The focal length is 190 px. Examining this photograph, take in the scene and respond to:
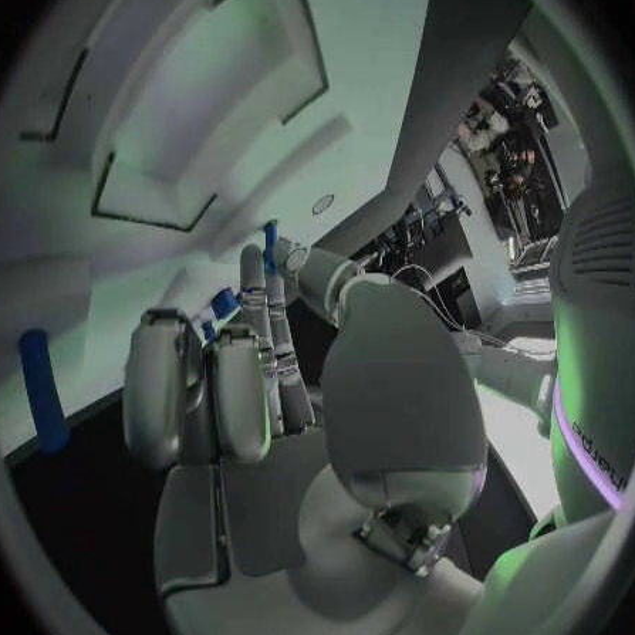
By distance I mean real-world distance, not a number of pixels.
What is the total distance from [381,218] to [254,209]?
14.65 inches

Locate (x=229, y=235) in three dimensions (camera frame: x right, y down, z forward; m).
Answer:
(-0.060, -0.045, 0.118)

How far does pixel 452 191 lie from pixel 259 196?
4.760 ft

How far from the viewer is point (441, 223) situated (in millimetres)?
1186

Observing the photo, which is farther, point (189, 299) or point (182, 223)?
point (189, 299)

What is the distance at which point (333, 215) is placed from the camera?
0.682 feet

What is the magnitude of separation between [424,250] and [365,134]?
1.49 meters

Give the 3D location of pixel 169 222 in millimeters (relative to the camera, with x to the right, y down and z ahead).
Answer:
(-55, -29, 55)

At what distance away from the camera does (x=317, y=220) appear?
0.634ft

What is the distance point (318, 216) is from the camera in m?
0.18

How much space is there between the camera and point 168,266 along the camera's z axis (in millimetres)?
98

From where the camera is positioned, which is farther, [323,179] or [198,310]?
[198,310]

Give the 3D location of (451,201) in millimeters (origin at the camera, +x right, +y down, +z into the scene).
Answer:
(964, -679, 1085)

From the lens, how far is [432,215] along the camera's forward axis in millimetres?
1208

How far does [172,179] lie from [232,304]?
13.6 cm

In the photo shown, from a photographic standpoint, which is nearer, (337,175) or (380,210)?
(337,175)

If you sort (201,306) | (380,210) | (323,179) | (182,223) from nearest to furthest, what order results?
(182,223) < (323,179) < (201,306) < (380,210)

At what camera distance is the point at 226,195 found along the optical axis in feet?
0.28

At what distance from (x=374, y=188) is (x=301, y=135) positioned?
0.17 m

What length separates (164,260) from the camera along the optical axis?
92 mm

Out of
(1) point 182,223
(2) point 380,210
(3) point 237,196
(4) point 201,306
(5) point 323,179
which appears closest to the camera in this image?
(1) point 182,223

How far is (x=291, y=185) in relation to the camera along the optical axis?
0.11 meters

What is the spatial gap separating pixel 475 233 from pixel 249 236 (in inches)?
114.75
